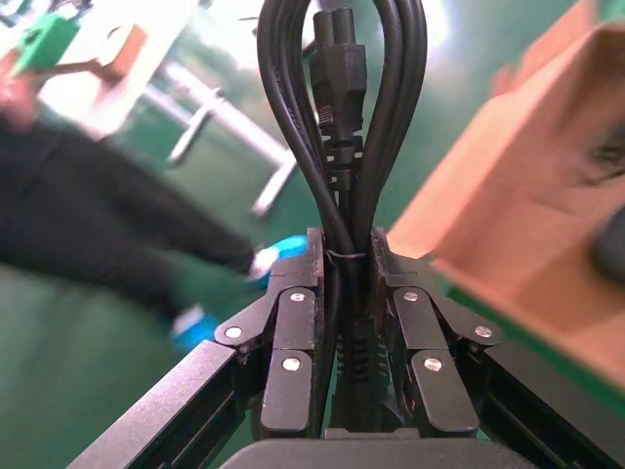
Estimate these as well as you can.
depth from camera for the surface at (206, 165)
(in millimeters) Answer in a sentence. -> Looking through the camera, the surface at (206, 165) is about 2302 mm away.
Answer this for the image: the surface at (504, 225) closer to the camera than the surface at (248, 162)? Answer yes or no. -> yes
what is distance of the surface at (590, 51) to the camera
(in millimeters) Answer in a sentence. -> The depth of the surface at (590, 51) is 357 mm.
distance from camera to the surface at (500, 256)? (in millimeters) Answer in a sentence. -> From where the picture was taken, the surface at (500, 256) is about 376 mm away.
depth from camera for the surface at (485, 263)
(in millimeters) Answer in a sentence. -> The photo places the surface at (485, 263) at a depth of 382 mm.
Need depth of the surface at (472, 205) from the camera. (in millimeters) Answer in a sentence. -> The camera is separated from the surface at (472, 205) by 355 mm.
